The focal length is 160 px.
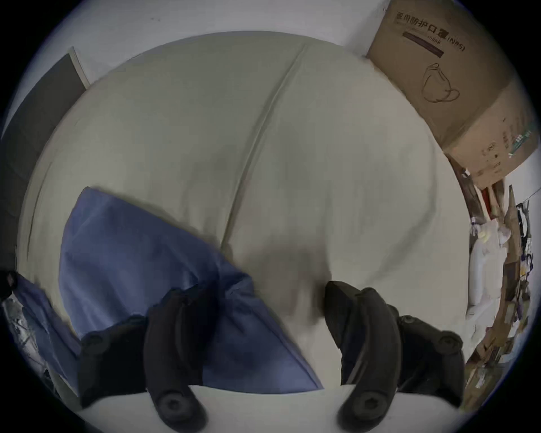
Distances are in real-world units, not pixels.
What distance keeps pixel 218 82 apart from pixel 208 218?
161mm

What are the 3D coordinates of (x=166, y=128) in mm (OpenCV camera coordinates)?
(-94, -81, 111)

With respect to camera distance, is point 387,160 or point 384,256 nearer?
point 384,256

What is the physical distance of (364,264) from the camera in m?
0.092

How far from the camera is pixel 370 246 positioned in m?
0.096

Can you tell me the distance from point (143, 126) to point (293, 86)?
0.166m

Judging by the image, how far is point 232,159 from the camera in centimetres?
10.5

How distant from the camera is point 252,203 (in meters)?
0.098

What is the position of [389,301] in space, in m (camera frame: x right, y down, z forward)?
(0.088, 0.062, 0.086)

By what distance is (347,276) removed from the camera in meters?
0.089

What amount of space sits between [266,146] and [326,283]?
10.2 centimetres

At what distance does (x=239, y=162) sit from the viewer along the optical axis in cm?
10.5

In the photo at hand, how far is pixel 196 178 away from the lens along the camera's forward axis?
100 millimetres

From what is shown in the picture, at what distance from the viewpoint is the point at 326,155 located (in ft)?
0.369

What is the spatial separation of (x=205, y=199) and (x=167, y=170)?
41 mm

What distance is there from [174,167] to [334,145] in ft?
0.415

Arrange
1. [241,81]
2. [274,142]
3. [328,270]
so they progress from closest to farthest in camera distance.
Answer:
[328,270] < [274,142] < [241,81]

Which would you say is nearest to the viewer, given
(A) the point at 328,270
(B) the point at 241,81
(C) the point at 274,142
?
(A) the point at 328,270

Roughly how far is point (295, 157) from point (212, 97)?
11.0 centimetres

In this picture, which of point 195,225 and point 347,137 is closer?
point 195,225

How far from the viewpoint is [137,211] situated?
101mm

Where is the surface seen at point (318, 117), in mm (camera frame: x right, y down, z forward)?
(44, -92, 125)

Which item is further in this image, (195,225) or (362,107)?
(362,107)
